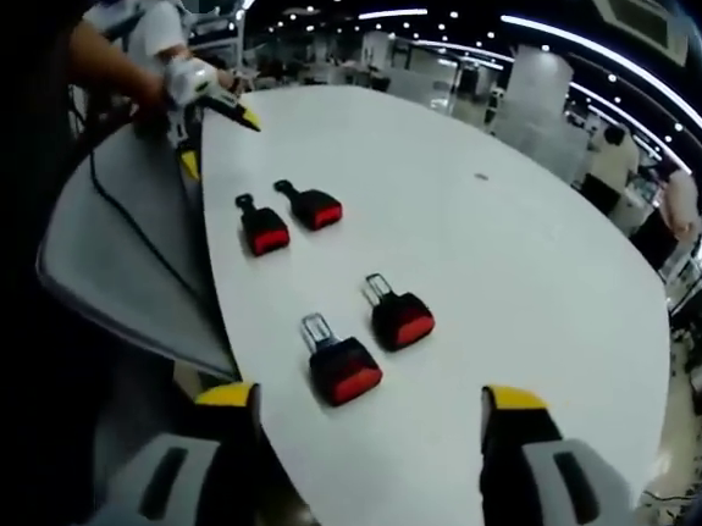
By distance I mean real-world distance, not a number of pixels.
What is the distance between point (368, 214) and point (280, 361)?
25.4cm

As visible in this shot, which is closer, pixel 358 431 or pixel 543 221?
pixel 358 431

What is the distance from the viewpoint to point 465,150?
721 millimetres

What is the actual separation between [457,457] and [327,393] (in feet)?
0.430

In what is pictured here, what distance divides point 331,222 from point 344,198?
0.261ft

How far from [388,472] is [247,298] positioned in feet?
0.728

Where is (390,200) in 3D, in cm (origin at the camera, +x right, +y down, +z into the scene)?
(6.6, -10.6, 42.6)

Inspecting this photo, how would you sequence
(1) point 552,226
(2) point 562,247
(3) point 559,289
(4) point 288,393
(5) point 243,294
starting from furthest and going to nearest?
(1) point 552,226 > (2) point 562,247 > (3) point 559,289 > (5) point 243,294 > (4) point 288,393

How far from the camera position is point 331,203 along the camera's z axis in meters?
0.344

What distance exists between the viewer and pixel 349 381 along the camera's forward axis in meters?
0.189

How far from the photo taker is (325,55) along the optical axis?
3.491 meters

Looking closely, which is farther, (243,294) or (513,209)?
(513,209)

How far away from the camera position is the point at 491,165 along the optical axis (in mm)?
667

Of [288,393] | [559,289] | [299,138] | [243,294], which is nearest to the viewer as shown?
[288,393]

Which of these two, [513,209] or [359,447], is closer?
[359,447]

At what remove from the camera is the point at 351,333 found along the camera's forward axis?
0.811 feet

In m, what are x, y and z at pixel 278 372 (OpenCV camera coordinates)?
(-0.065, 0.098, 0.211)

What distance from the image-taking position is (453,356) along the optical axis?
0.773ft

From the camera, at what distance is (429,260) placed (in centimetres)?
32.9

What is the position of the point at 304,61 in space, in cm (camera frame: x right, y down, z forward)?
(-84.1, -359.5, 350.9)

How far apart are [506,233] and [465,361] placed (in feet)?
0.929

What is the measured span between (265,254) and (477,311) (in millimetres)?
269

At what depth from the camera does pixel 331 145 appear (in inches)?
23.46
